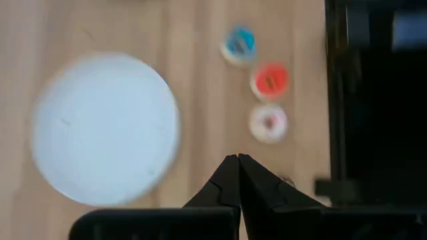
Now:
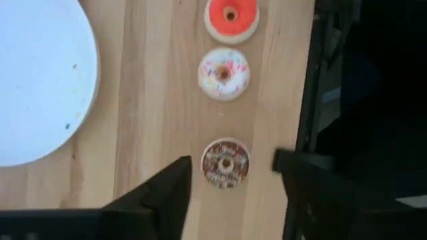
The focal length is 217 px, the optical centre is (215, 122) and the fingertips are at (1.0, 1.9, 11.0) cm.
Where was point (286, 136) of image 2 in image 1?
[321, 167]
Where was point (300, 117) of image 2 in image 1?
[330, 150]
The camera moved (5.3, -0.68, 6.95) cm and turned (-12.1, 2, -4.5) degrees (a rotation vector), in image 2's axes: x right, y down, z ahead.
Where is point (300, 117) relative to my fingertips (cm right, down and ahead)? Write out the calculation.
Same point in image 1: (330, 150)
Lens distortion: small
With the camera's turn undone = (330, 150) rotated by (12.1, -2, 4.5) degrees = (319, 112)
Disparity in x = 319 - 300 = 19 px
Pixels from centre = 319 - 215 = 104 px
Depth = (focal length * move right - pixels from centre * move ahead) / disparity = (217 * 5.3 - 104 * 6.95) / 19 = (1150.1 - 722.8) / 19 = 427.3 / 19 = 22.5 cm
Right of the camera = (x - centre x) * depth / focal length = (300 - 215) * 22.5 / 217 = 8.8 cm
Down from the camera = (y - centre y) * depth / focal length = (117 - 122) * 22.5 / 217 = -0.5 cm
From the fingertips = (right, down, depth) - fingertips = (8.8, -0.5, 22.5) - (1.0, 1.9, 11.0) = (7.8, -2.4, 11.5) cm
Between the fingers? no
